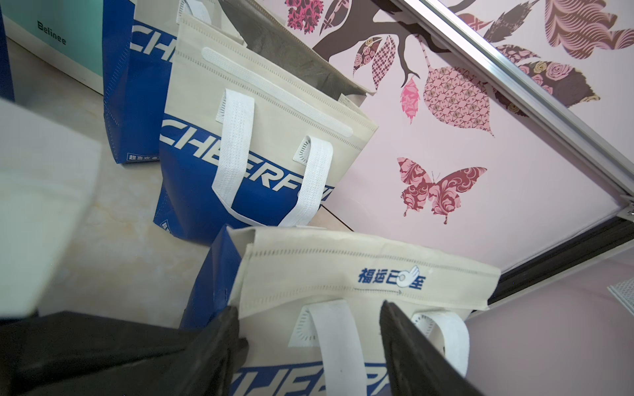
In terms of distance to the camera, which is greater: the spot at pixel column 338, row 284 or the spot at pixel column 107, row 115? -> spot at pixel column 107, row 115
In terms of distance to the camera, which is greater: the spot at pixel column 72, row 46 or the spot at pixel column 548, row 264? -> spot at pixel column 548, row 264
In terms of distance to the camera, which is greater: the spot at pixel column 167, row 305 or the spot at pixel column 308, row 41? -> spot at pixel column 308, row 41
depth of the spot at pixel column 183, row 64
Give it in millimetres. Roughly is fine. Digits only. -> 195
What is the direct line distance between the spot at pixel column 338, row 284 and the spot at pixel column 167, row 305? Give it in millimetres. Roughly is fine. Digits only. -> 244
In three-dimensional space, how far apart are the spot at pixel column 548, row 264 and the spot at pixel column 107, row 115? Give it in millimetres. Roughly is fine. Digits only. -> 858
